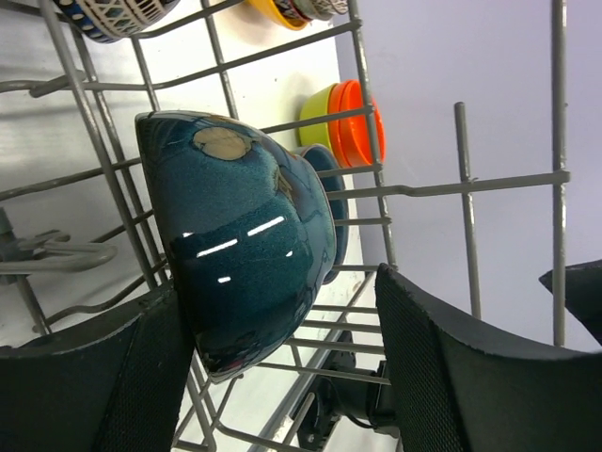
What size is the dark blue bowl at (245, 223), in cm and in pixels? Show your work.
True size ≈ 9.3 cm
Edge pixels: (213, 115), (281, 345)
Apparent size = √((281 - 213)² + (345 - 115)²) = 240 px
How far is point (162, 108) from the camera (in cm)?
27.1
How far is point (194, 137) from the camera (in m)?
0.128
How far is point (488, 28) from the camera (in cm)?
56.1
